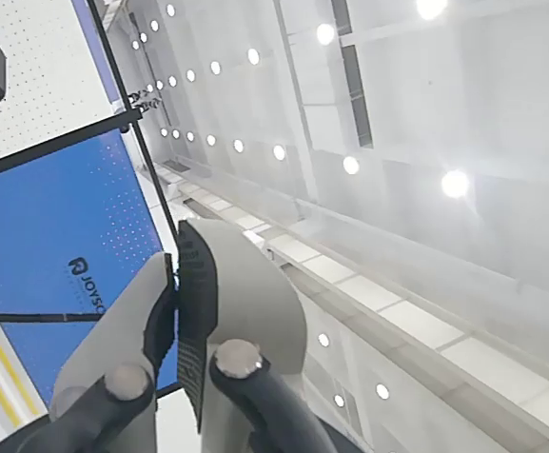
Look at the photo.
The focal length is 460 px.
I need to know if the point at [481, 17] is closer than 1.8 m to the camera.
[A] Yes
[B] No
B

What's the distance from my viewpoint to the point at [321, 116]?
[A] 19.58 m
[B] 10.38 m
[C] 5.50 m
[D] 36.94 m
C

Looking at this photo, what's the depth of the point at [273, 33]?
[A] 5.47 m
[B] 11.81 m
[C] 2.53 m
A

